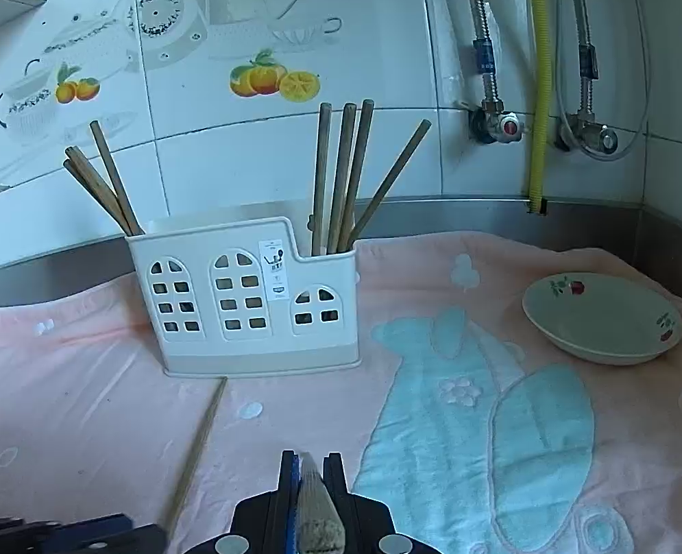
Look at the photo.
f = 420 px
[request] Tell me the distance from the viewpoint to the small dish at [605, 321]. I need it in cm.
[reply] 39.6 centimetres.
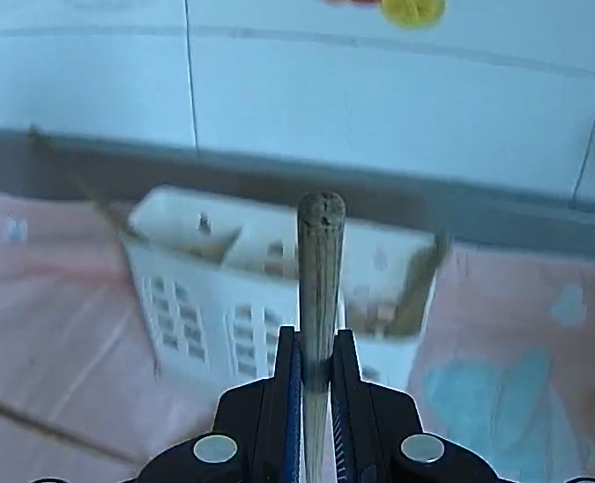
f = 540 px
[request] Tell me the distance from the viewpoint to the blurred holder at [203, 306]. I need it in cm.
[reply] 33.3 centimetres.
